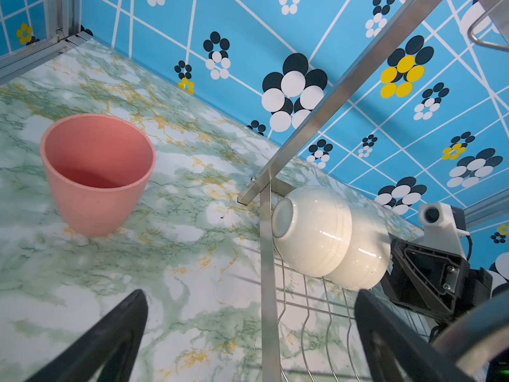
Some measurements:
Must the pink cup go left or right to be in the horizontal centre of the picture?
(1) right
(2) left
Answer: (1) right
In terms of the image's left and right, which way does the pink cup go to reach the cream-white bowl seen at (311, 215)?
(1) left
(2) right
Answer: (2) right
Suppose the gripper extends 20 in forward. Do the fingertips end up short of the point level with the cream-white bowl seen at (311, 215)?
(1) No
(2) Yes
Answer: (1) No
In the image, to move the cream-white bowl seen at (311, 215) to the pink cup, is the direction down or up?
(1) down
(2) up
Answer: (2) up
Is it true that advancing the gripper 4.3 in would make its fingertips undershoot the pink cup?
(1) Yes
(2) No
Answer: (1) Yes
